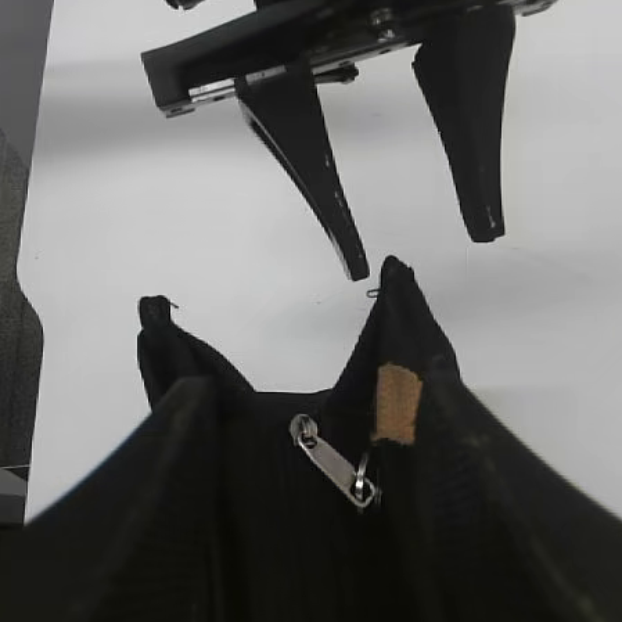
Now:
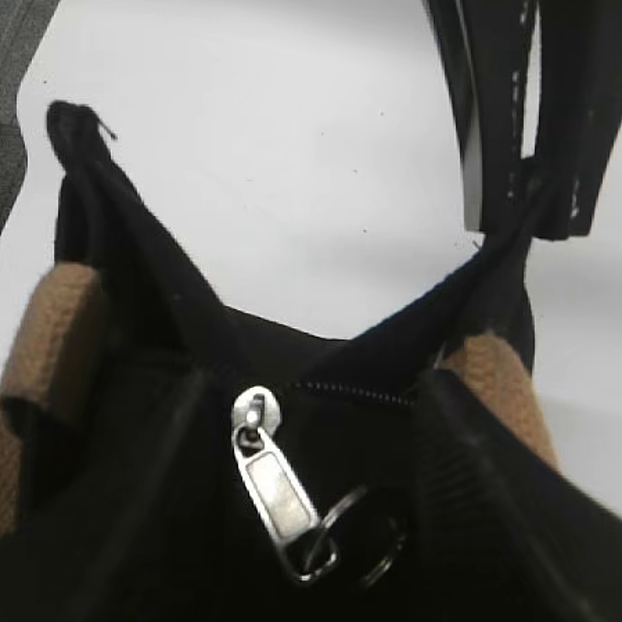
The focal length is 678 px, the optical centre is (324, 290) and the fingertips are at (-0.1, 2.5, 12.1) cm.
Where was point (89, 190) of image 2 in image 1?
[178, 345]
